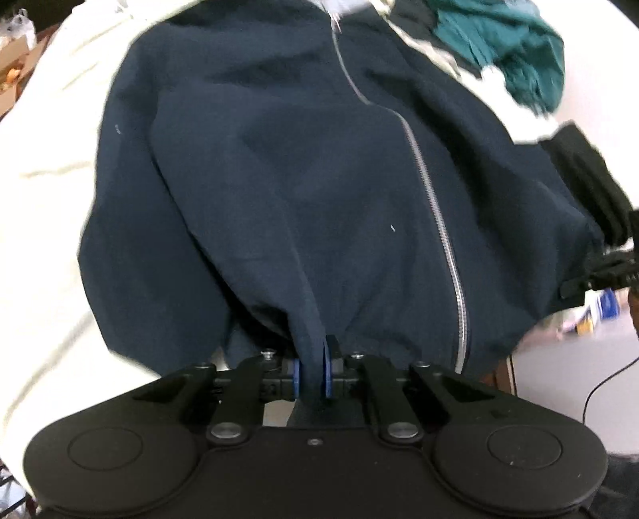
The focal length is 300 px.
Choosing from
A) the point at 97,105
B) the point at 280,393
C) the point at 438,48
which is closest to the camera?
the point at 280,393

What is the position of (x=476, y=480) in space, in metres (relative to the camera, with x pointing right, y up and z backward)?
(0.031, -0.039, -0.042)

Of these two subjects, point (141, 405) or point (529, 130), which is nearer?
point (141, 405)

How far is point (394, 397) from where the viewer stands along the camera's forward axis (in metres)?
0.073

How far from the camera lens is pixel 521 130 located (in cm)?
54.0

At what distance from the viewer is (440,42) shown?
0.510 meters

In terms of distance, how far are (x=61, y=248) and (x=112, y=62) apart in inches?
11.46

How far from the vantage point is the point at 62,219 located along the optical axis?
0.680ft

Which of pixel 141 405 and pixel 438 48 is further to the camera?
pixel 438 48

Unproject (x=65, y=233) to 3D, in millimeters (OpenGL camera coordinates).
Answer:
(-236, 43, -205)

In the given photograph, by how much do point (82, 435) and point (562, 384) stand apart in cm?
104.0

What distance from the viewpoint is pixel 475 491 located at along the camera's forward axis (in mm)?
40

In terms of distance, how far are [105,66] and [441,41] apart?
0.717 meters

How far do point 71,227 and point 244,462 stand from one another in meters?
0.277

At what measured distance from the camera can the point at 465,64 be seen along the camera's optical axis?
0.529 meters

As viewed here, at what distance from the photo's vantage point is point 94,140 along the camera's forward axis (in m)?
0.232

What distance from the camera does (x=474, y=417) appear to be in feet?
0.201

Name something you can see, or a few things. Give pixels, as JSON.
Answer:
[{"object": "dark navy zip-front fabric jacket", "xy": [319, 179]}, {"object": "cream-white bed sheet", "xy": [43, 199]}, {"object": "crumpled teal cloth garment", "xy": [503, 52]}]
